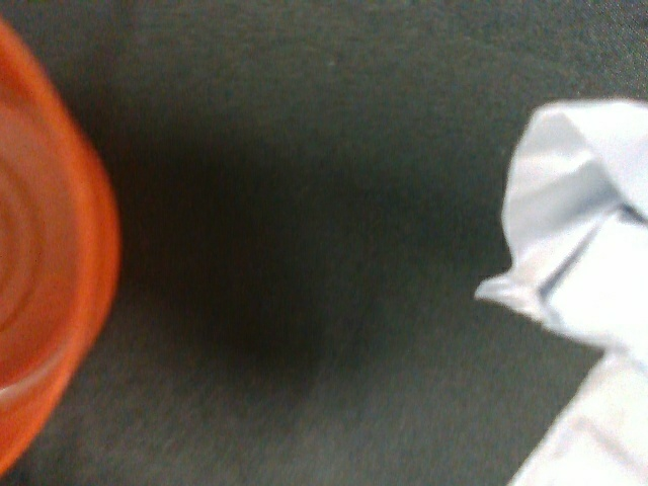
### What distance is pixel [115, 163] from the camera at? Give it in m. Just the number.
0.159

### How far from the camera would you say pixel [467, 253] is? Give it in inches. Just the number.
6.2

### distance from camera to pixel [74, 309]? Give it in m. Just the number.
0.157

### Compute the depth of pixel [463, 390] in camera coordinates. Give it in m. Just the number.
0.158

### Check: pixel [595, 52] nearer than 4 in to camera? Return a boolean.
false

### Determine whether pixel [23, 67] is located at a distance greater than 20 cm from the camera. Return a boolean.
false

